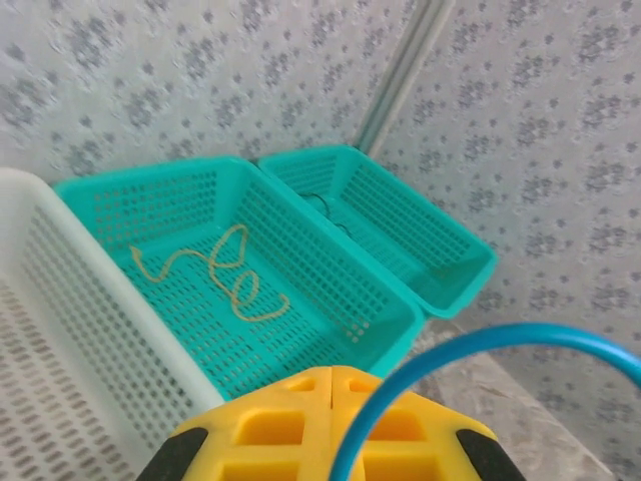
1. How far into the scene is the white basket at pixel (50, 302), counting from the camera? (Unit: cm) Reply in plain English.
In this image, the depth of the white basket at pixel (50, 302) is roughly 37.1 cm.
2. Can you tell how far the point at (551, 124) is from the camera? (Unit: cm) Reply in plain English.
In camera coordinates, the point at (551, 124) has a depth of 56.4 cm.
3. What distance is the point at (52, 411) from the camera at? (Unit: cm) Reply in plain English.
The point at (52, 411) has a depth from the camera of 32.2 cm.
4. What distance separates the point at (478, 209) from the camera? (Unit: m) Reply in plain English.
The distance from the camera to the point at (478, 209) is 0.661 m.
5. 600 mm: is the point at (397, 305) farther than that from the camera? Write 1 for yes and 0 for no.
0
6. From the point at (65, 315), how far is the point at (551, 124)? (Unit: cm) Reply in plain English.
The direct distance between the point at (65, 315) and the point at (551, 124) works out to 64.8 cm.
